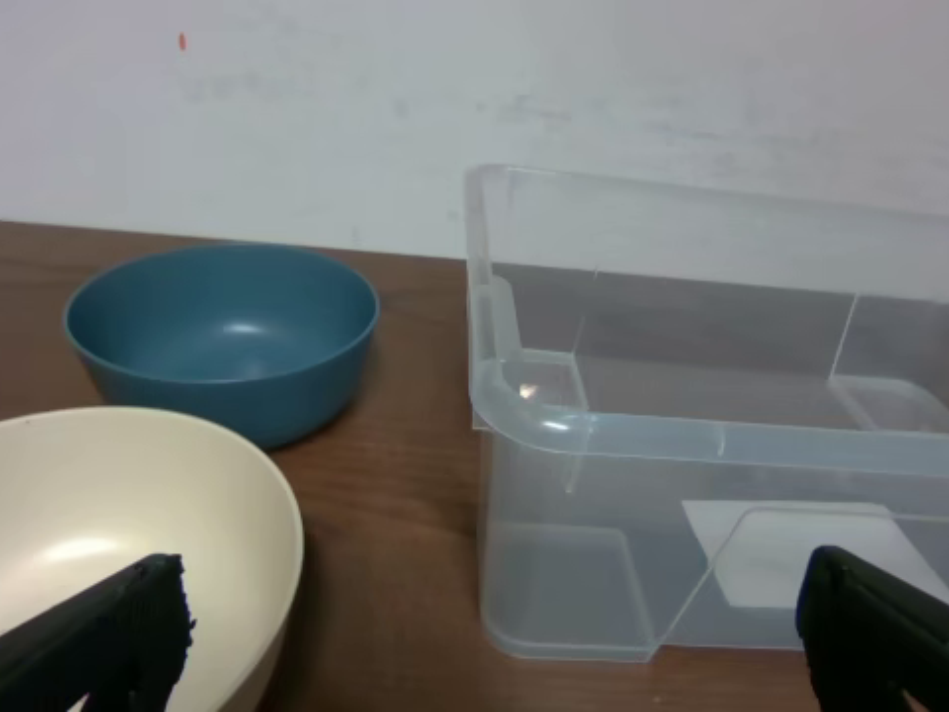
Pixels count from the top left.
Measured sideways from the fingers, the position of the dark blue round bowl at (220, 329) is 18 centimeters to the left.
Relative to the gripper, the white bowl at (16, 511) is on the left.
